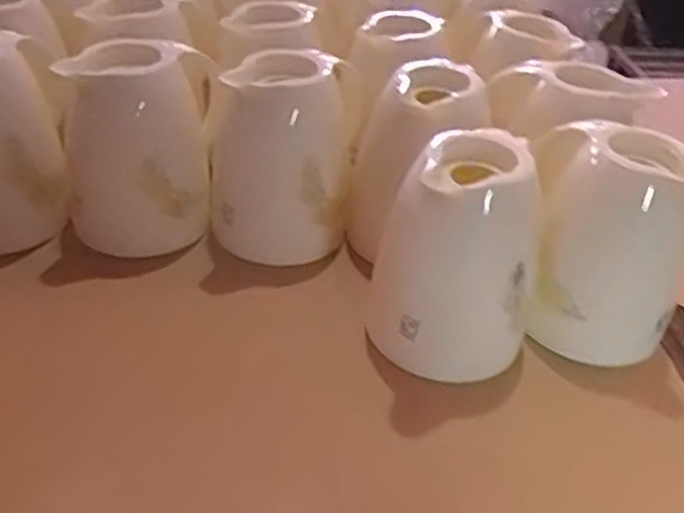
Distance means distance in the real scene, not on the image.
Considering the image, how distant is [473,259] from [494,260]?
1.8cm

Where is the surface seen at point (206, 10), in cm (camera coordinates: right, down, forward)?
(-16.3, -29.6, 89.4)

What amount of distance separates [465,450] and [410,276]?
0.476 feet

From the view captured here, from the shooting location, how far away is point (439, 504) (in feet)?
1.87

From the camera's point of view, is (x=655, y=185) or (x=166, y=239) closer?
(x=655, y=185)

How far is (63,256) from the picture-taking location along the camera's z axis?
26.83 inches

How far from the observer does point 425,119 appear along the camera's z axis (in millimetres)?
667

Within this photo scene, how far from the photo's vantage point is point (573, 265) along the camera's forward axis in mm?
646

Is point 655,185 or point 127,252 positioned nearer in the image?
point 655,185

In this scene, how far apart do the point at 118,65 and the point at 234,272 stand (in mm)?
211

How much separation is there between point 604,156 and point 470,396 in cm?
23.0

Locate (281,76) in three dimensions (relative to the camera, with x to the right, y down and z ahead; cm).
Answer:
(-5.4, -16.3, 67.4)

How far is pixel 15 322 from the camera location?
663 millimetres

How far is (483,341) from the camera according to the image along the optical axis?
62.9 cm

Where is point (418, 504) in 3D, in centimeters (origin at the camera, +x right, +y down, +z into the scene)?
(5.8, 18.9, 57.0)

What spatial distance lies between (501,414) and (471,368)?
44 mm

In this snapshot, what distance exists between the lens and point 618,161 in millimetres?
626

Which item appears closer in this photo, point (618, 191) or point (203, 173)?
point (618, 191)

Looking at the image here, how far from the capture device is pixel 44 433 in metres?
0.74

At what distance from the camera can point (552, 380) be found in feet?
2.16

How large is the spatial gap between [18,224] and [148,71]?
17.8 centimetres
